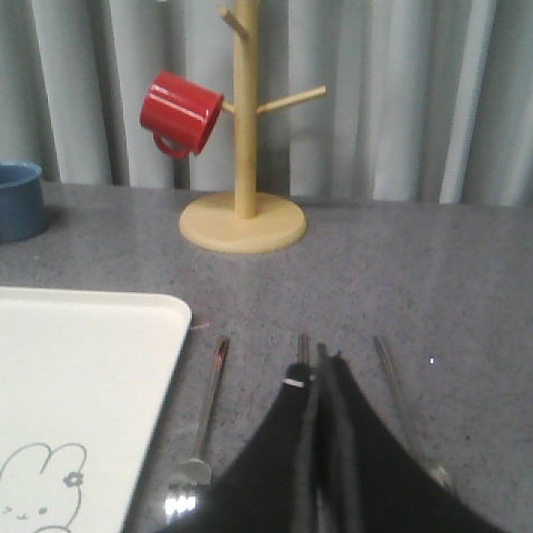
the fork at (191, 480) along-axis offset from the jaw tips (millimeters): 171
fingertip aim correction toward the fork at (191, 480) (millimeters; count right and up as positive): -77, -179
